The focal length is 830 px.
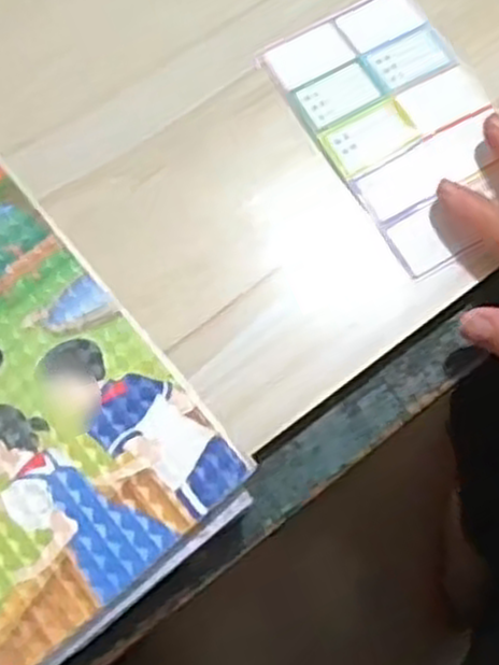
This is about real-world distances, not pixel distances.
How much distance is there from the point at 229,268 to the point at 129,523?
0.404 feet

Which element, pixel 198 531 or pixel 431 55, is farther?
pixel 431 55

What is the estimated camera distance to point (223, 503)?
0.331 m

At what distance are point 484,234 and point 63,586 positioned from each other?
0.227m

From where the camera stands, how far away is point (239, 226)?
1.310 feet

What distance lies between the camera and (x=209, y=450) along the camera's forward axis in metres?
0.335

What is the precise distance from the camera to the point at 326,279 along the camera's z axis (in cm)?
39.0

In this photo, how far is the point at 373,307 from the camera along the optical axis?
0.385m

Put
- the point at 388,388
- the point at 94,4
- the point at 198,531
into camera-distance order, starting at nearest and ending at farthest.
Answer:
the point at 198,531, the point at 388,388, the point at 94,4

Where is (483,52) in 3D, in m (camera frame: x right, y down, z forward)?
(0.124, -0.149, 0.420)

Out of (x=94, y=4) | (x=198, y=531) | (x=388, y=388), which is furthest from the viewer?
(x=94, y=4)

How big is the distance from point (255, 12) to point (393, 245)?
0.164 m

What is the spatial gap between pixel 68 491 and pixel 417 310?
0.171 metres

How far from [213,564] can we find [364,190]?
0.183 metres

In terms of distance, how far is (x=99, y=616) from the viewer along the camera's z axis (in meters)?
0.327

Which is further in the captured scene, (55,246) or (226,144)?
(226,144)

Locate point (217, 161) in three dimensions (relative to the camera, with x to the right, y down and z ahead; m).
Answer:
(-0.016, -0.085, 0.408)

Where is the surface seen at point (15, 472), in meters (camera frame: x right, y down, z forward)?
(-0.091, 0.054, 0.341)

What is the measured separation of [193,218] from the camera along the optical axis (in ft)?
1.299

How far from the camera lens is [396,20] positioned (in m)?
0.422

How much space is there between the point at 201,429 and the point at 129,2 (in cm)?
26.3

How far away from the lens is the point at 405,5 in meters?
0.426

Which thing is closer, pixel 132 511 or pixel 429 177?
pixel 132 511
